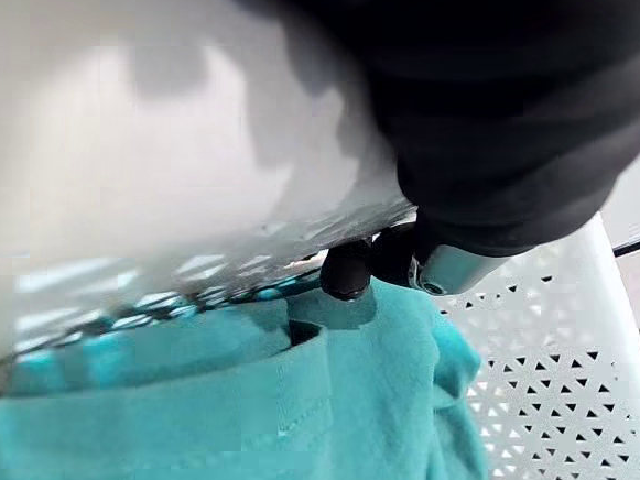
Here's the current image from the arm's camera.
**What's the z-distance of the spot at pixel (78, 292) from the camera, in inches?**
2.5 in

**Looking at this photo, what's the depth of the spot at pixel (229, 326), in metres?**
0.106 m

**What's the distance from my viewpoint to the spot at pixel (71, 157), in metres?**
0.040 m

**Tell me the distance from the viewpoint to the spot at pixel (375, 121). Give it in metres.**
0.062 m

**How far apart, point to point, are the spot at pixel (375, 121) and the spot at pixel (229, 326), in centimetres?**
7.7 cm

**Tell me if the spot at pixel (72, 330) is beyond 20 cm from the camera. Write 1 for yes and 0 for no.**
0

